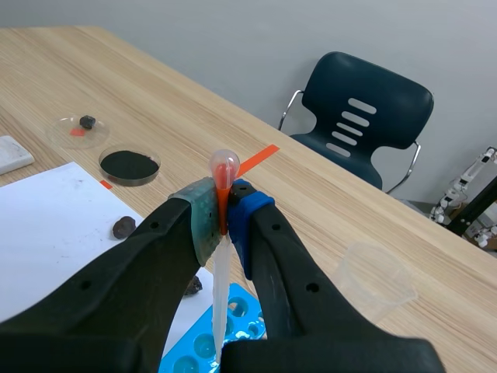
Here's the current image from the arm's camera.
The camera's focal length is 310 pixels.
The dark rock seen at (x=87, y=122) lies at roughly 19.8 inches from the camera.
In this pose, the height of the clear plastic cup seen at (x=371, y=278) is 3.8 inches.
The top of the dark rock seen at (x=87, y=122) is 0.6 inches above the tabletop.
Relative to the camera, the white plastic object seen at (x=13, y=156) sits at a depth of 15.9 inches.
